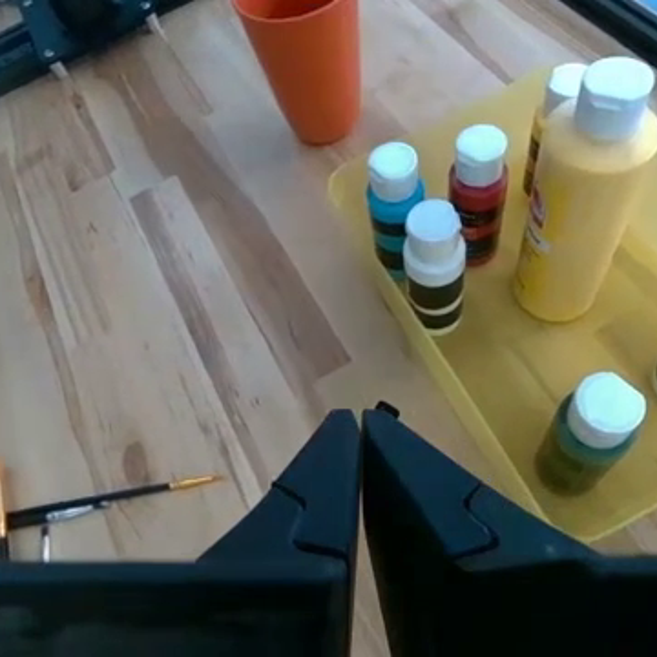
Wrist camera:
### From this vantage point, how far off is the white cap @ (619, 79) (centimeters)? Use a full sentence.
Relative to the camera, the white cap @ (619, 79) sits at a depth of 23.7 centimeters.

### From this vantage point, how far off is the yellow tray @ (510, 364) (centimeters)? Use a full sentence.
Relative to the camera, the yellow tray @ (510, 364) sits at a depth of 36.1 centimeters.

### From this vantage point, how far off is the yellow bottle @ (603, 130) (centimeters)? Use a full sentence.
Relative to the camera, the yellow bottle @ (603, 130) sits at a depth of 24.6 centimeters.

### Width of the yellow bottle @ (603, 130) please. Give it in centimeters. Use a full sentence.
The yellow bottle @ (603, 130) has a width of 4.8 centimeters.

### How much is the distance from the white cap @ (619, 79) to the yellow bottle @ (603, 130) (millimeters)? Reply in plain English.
Straight-line distance, the white cap @ (619, 79) to the yellow bottle @ (603, 130): 20 millimeters.

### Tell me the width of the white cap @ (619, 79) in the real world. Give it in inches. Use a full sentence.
The real-world width of the white cap @ (619, 79) is close to 1.0 inches.

